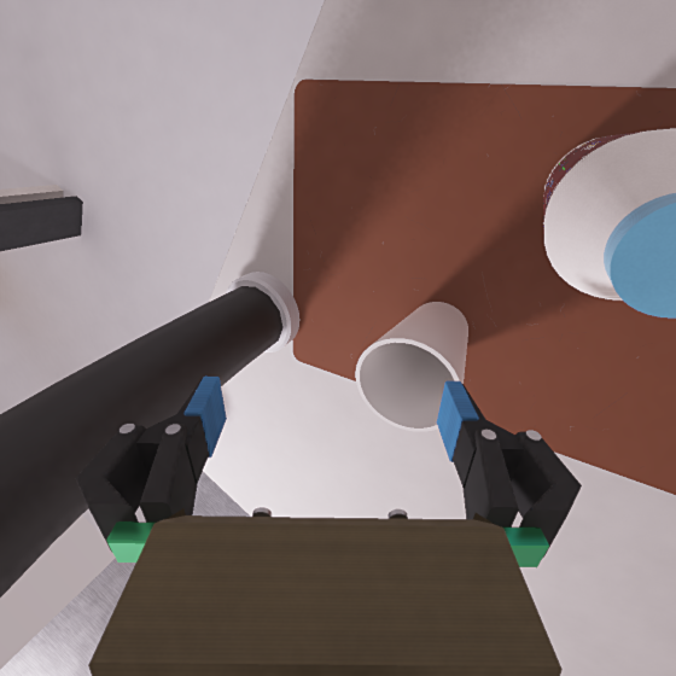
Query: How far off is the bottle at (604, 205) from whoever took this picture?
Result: About 11.4 centimeters.
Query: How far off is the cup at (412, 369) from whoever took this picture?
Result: About 30.8 centimeters.
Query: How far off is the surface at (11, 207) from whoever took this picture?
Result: About 128.7 centimeters.
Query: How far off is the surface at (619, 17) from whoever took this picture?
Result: About 19.5 centimeters.
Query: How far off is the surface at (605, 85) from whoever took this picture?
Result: About 20.9 centimeters.
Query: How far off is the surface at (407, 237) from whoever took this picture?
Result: About 29.8 centimeters.
